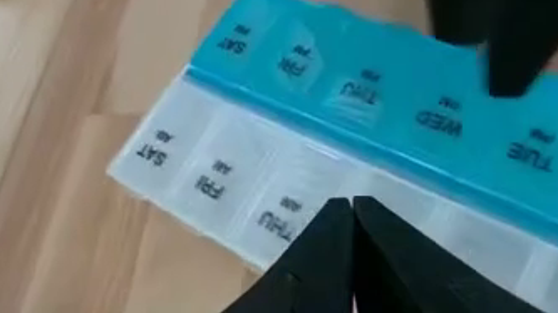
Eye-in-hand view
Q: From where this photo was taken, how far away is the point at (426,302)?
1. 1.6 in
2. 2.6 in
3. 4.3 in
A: 2
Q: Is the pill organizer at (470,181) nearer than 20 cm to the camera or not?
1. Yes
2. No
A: 1
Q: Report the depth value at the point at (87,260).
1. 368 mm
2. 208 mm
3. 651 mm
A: 2
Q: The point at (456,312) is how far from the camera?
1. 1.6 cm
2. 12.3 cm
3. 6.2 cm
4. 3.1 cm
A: 3
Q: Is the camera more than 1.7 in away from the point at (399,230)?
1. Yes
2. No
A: 1
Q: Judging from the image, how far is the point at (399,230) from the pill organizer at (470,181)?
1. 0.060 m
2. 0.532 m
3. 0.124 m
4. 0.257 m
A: 1
